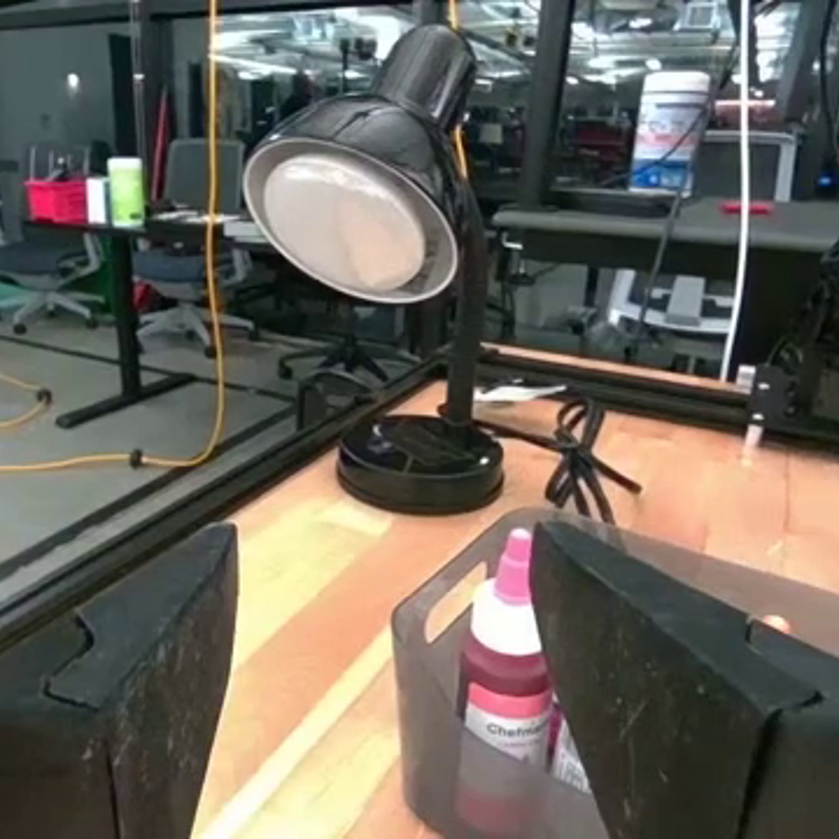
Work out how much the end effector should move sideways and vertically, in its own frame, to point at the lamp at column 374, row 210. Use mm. right 14 mm / up 28 mm
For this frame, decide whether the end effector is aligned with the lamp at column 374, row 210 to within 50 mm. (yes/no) yes
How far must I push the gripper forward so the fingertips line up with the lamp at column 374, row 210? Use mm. 300 mm
